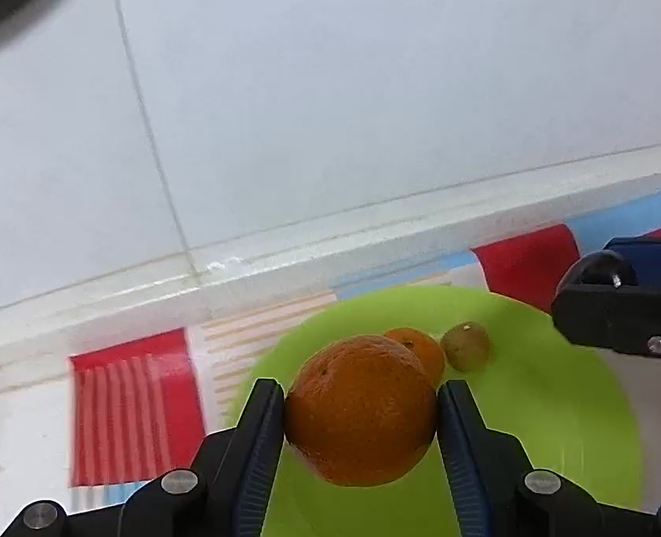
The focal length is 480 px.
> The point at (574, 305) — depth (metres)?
roughly 0.121 m
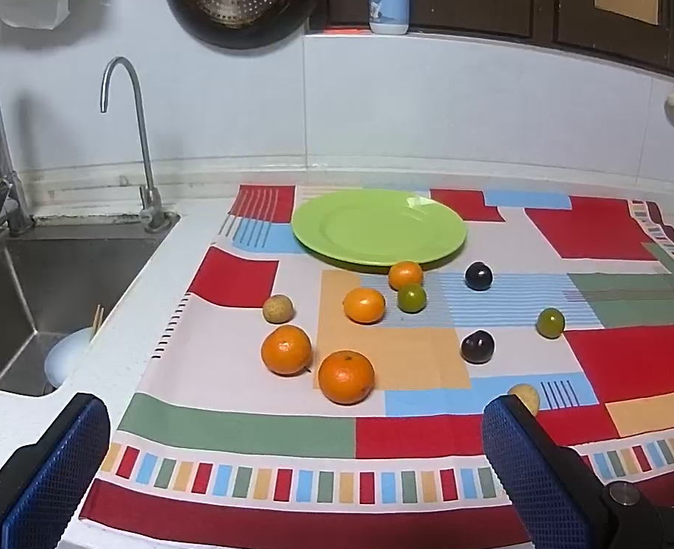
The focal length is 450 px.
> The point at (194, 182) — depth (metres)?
roughly 0.670 m
